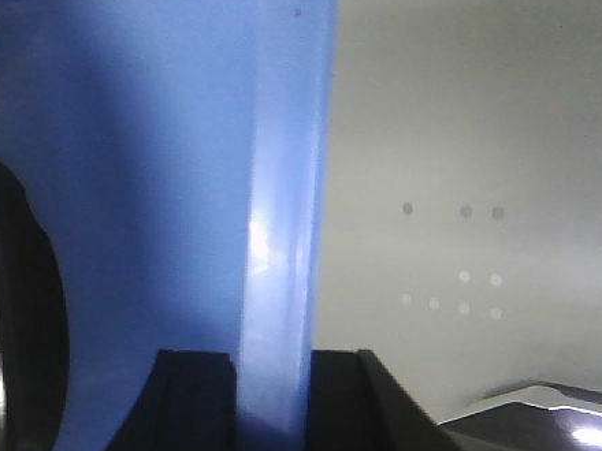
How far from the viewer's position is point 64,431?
19.8 cm

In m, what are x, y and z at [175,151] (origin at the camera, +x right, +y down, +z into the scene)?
(-0.033, -0.020, 0.176)

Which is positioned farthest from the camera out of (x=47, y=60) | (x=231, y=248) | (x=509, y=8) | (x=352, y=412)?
(x=509, y=8)

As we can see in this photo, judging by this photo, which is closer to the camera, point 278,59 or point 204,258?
point 278,59

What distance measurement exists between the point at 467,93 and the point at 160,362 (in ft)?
3.121

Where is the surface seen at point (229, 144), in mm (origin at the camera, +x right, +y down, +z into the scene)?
(-18, -20, 165)

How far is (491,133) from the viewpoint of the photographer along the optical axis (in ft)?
3.239

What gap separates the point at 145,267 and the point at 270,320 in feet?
0.328

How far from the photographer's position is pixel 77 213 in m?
0.204

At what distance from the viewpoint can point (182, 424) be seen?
0.292 ft

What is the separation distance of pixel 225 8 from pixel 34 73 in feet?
0.260

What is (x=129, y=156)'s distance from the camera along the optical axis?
188 millimetres

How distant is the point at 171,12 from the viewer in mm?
169

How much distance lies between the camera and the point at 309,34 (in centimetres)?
9.5

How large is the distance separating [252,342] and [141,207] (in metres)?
0.101

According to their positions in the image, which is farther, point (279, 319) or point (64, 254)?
point (64, 254)

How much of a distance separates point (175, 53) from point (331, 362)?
0.330 ft

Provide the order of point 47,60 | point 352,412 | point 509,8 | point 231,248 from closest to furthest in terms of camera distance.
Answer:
point 352,412 < point 231,248 < point 47,60 < point 509,8

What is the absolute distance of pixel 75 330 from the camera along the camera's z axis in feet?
0.680

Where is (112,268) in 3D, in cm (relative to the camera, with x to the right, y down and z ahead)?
(-5.6, 1.3, 19.7)

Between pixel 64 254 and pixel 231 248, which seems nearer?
pixel 231 248

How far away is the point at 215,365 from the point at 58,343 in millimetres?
121

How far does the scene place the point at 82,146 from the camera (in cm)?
19.9
